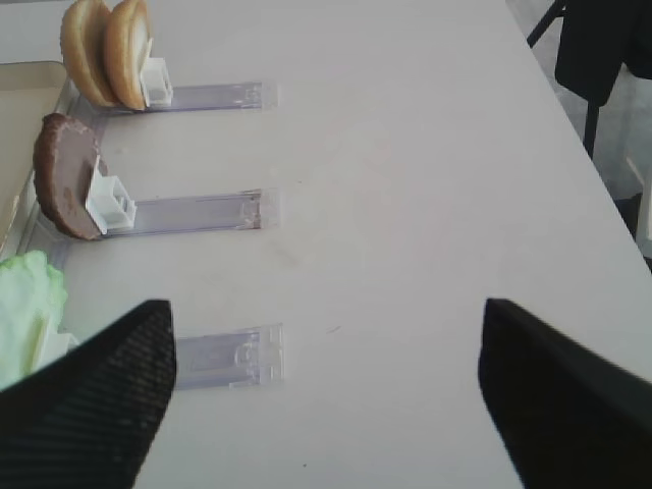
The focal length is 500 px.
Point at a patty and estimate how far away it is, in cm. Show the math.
Location: (64, 189)
Edge pixels: (60, 113), (73, 236)
Apparent span = √((73 − 60)² + (236 − 113)²) = 124 px
True span ≈ 7.5 cm
Depth = focal length × true span ÷ apparent span = 500 × 7.5 ÷ 124 = 30.2 cm
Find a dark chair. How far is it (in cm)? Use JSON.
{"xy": [601, 52], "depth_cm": 101.1}
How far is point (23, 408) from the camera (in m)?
0.073
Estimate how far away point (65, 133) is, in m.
0.306
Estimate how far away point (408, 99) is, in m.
0.463
